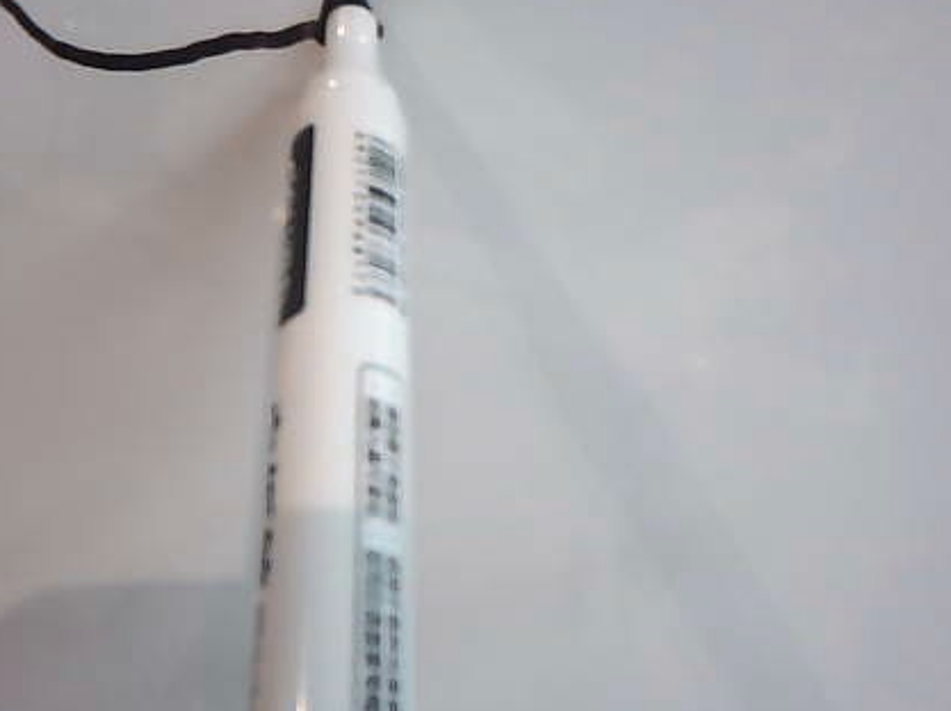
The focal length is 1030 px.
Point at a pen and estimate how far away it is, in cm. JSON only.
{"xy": [338, 452], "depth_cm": 10.5}
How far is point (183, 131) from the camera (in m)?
0.162
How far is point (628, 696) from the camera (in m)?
0.204
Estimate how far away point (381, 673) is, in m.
0.096
